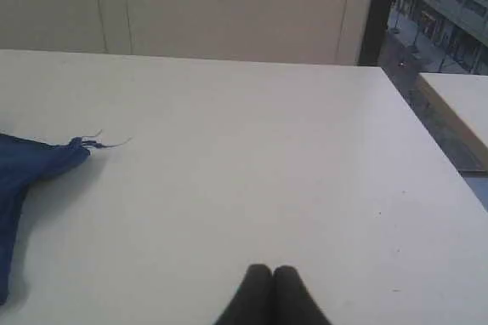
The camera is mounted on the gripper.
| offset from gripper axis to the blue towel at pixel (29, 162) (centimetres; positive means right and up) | (-22.1, -4.4) |
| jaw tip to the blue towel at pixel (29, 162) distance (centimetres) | 35.7 |
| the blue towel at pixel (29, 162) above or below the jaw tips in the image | above |
